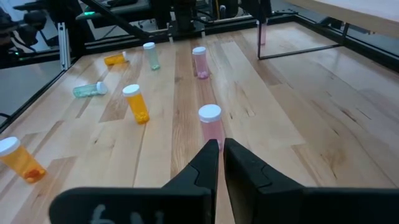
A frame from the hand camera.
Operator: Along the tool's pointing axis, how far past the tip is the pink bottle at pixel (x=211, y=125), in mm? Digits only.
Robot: 115
